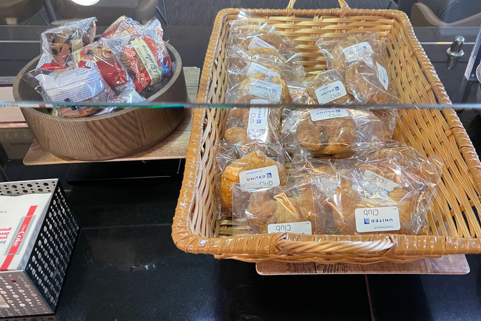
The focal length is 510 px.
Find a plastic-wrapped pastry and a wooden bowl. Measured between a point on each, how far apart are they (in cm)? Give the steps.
Plastic-wrapped pastry: pixel (387, 193), depth ≈ 69.2 cm
Wooden bowl: pixel (105, 127), depth ≈ 74.5 cm
Difference across the image ≈ 40.6 cm
Depth difference = 74.5 − 69.2 = 5.3 cm
Straight-line distance = √(difference across the image² + depth difference²) = √(40.6² + 5.3²) = 40.9 cm
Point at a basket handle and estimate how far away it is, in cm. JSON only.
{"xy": [335, 246], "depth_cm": 55.6}
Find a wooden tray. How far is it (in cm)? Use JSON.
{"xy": [380, 267], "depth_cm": 66.6}
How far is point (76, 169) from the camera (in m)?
0.87
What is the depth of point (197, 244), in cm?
58.1
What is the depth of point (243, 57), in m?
0.95
